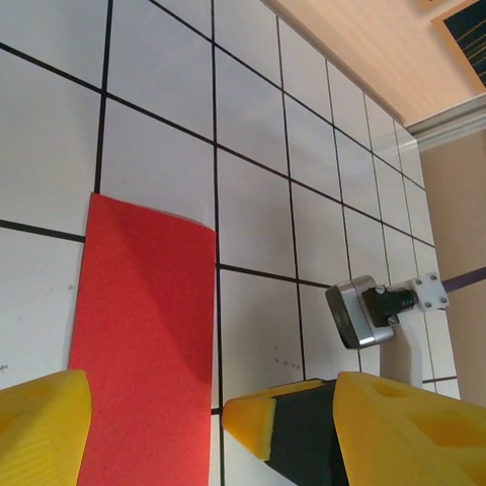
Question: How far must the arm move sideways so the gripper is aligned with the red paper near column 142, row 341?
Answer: 39 mm left

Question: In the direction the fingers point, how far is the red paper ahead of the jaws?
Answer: around 119 mm

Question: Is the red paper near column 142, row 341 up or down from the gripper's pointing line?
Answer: down

